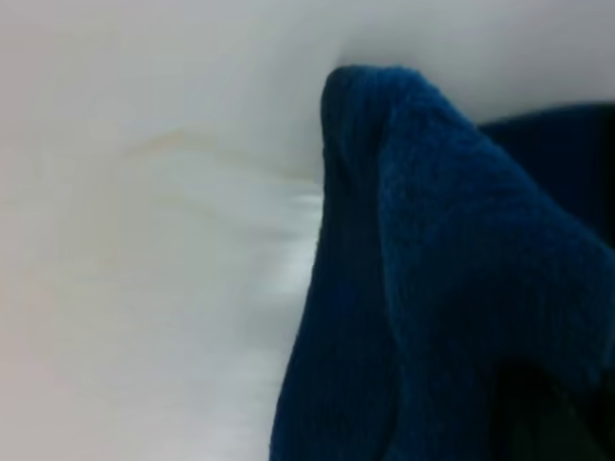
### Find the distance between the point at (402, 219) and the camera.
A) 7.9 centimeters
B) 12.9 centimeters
B)

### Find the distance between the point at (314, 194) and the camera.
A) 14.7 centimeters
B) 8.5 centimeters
A)

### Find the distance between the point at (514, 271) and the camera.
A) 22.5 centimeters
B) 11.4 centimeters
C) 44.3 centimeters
B)

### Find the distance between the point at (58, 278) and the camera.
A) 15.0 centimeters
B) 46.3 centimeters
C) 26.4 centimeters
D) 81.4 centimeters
A)

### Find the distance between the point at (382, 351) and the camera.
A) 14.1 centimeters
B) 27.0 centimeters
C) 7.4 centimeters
A)

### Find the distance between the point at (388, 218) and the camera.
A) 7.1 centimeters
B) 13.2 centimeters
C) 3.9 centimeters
B)

